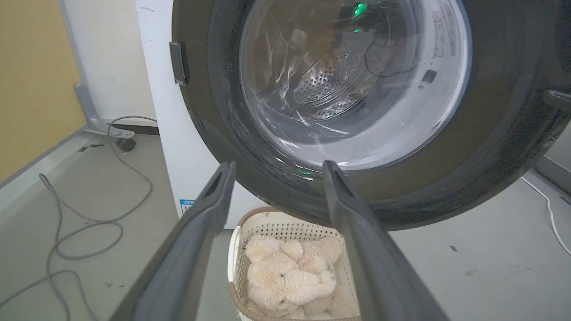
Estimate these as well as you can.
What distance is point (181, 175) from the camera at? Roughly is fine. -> 0.49m.
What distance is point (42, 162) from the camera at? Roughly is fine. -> 0.71m.
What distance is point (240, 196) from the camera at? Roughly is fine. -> 0.53m.
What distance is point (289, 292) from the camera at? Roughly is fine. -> 0.40m.
